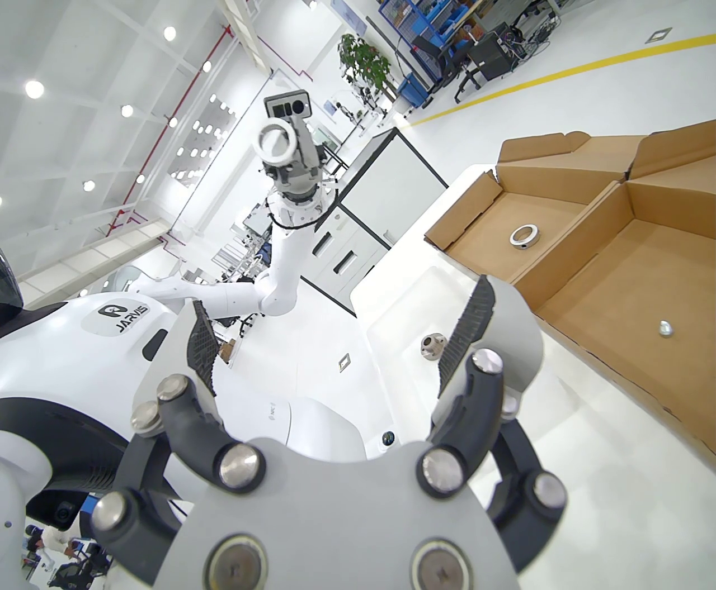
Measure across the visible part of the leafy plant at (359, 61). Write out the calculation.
Real size: about 75.6 cm
Endpoints: (339, 55), (389, 72)
Apparent size = sqrt((389 - 339)^2 + (72 - 55)^2) = 53 px
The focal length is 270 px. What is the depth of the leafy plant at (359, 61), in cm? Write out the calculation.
Distance = focal length * real size / apparent size = 270 * 75.6 / 53 = 385.1 cm
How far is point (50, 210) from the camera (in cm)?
405.3
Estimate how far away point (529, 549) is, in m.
0.050
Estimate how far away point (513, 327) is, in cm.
8.4
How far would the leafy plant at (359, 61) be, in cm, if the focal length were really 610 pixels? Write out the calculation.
Distance = focal length * real size / apparent size = 610 * 75.6 / 53 = 870.1 cm
